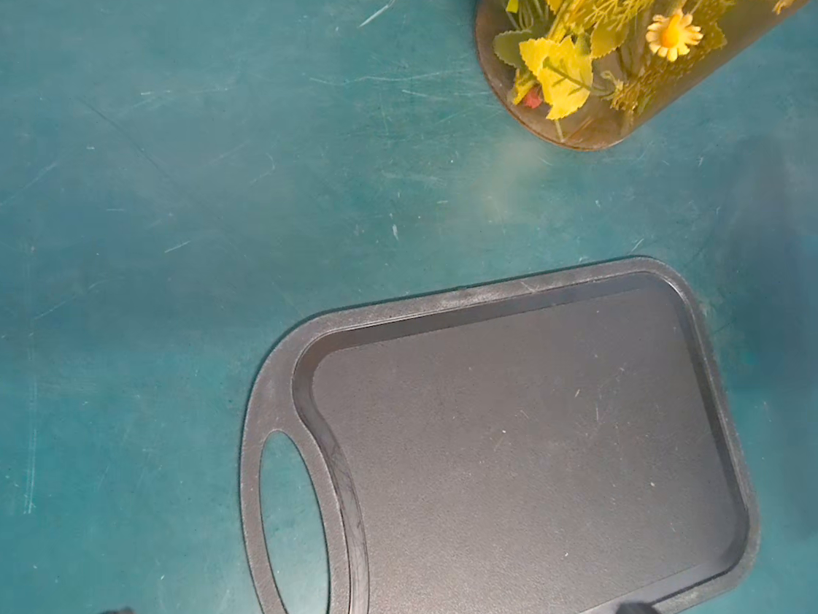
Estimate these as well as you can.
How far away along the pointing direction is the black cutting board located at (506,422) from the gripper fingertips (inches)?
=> 6.6 inches
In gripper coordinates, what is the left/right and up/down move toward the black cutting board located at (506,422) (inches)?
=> 2.9 inches to the right and 3.6 inches down
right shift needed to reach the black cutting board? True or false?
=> True
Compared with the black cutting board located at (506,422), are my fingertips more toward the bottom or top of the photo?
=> Bottom
